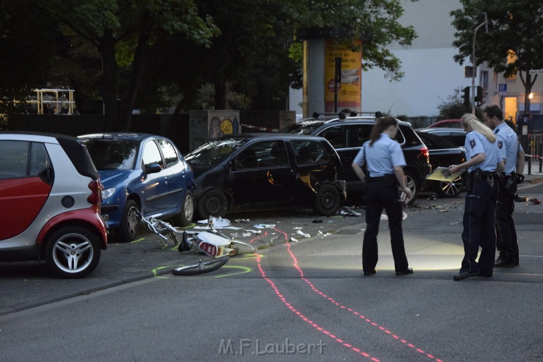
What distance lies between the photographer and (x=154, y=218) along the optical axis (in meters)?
10.7

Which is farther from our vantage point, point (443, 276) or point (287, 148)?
point (287, 148)

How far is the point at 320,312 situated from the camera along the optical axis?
6652mm

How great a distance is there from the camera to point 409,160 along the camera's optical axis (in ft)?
53.0

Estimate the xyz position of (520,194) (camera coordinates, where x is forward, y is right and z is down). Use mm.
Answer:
(18766, 6260, 346)

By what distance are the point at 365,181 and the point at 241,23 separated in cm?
1538

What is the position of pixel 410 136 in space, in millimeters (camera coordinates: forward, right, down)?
(16359, 3033, -974)

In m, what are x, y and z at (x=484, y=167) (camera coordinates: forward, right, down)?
(7.92, 2.26, -0.14)

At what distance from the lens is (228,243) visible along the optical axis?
9.76m

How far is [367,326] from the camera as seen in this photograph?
616 cm

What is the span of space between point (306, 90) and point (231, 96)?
16238 mm

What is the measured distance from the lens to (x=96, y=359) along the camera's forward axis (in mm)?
5363

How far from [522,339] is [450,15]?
46821 millimetres

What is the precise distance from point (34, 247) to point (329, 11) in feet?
61.2

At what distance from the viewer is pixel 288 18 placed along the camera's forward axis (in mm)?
22922

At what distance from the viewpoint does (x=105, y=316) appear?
6.72m

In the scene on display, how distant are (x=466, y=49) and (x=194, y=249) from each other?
136 ft

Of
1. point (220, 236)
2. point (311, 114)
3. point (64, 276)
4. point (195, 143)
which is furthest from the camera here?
point (311, 114)

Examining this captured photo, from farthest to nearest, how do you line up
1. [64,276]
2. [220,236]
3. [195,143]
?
[195,143] > [220,236] > [64,276]

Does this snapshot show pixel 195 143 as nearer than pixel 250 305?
No

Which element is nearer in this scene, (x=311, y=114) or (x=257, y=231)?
(x=257, y=231)

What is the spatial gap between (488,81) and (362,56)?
79.7 feet

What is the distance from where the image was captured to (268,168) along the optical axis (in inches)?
532
